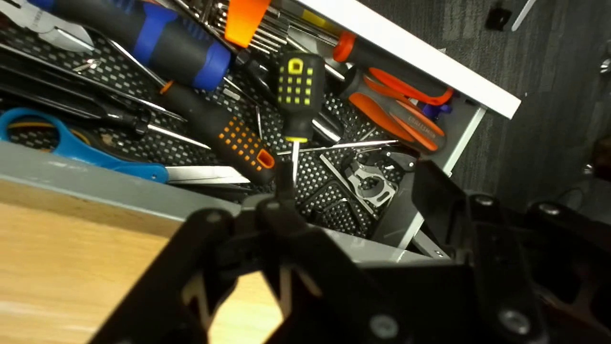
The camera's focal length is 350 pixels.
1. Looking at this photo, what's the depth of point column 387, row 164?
The z-distance from the camera to point column 387, row 164 is 418 millimetres.
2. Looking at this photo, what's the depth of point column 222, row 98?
The z-distance from the camera to point column 222, row 98 is 321 millimetres.
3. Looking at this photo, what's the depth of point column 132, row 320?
The z-distance from the camera to point column 132, row 320 is 71 millimetres.
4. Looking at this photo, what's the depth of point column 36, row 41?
The z-distance from the camera to point column 36, row 41 is 267 millimetres.
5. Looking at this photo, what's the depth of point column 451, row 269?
The z-distance from the camera to point column 451, row 269 is 89 millimetres.
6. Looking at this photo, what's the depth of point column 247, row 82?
The z-distance from the camera to point column 247, row 82 is 320 millimetres.
